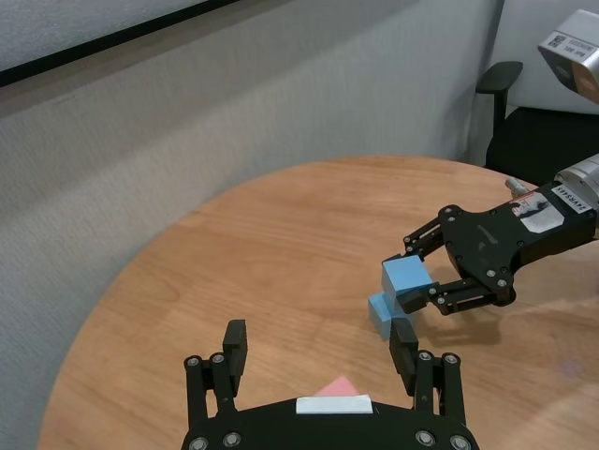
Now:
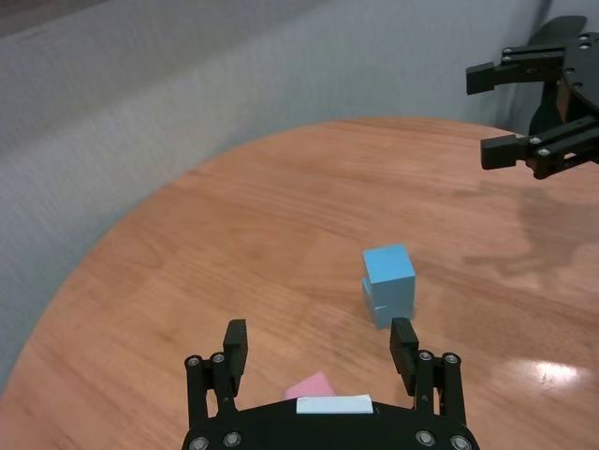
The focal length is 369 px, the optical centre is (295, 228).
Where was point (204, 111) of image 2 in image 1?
[205, 157]
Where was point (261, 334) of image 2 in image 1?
[281, 351]
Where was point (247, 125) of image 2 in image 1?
[242, 167]
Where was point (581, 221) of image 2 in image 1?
hidden
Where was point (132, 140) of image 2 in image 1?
[143, 186]
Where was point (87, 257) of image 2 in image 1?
[104, 296]
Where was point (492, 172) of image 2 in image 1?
[462, 200]
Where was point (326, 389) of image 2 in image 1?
[349, 389]
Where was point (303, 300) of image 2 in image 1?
[315, 319]
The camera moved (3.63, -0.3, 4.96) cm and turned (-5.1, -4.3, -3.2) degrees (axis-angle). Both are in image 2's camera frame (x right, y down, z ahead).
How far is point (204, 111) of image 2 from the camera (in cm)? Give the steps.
In image 1: (205, 157)
Lens distortion: small
With the camera's turn undone = (205, 157) rotated by (5.1, 4.3, 3.2) degrees = (237, 119)
Parallax in x = 237 - 204 = 33 px
Pixels from centre = 237 - 295 = -58 px
Depth = (focal length * move right - pixels from centre * move ahead) / parallax = (369 * 3.63 - (-58) * 4.96) / 33 = (1339.47 - (-287.68)) / 33 = 1627.15 / 33 = 49.3 cm
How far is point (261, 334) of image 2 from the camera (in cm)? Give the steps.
In image 1: (281, 351)
Lens distortion: small
With the camera's turn undone = (281, 351) rotated by (5.1, 4.3, 3.2) degrees = (303, 315)
Parallax in x = 303 - 261 = 42 px
Pixels from centre = 303 - 295 = 8 px
Depth = (focal length * move right - pixels from centre * move ahead) / parallax = (369 * 3.63 - 8 * 4.96) / 42 = (1339.47 - 39.68) / 42 = 1299.79 / 42 = 30.9 cm
